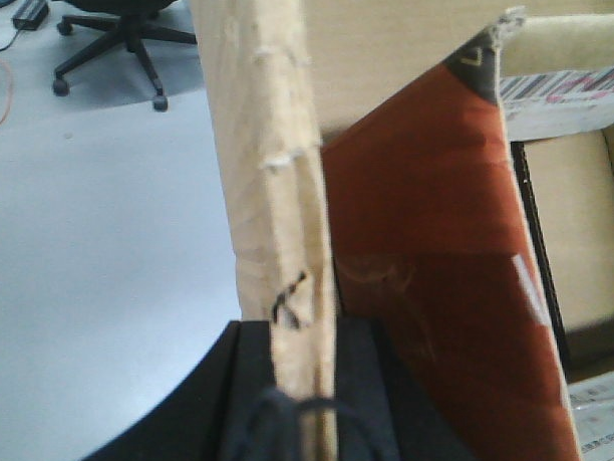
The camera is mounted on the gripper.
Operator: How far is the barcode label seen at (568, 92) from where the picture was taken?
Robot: Roughly 22.6 cm.
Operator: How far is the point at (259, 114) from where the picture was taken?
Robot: Roughly 9.2 cm.
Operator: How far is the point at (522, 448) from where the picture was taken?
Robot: Roughly 14.6 cm.
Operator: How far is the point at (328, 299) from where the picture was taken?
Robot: Roughly 9.3 cm.
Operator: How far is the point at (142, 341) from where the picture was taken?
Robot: Roughly 114.4 cm.
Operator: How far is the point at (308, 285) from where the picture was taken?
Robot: Roughly 9.2 cm.
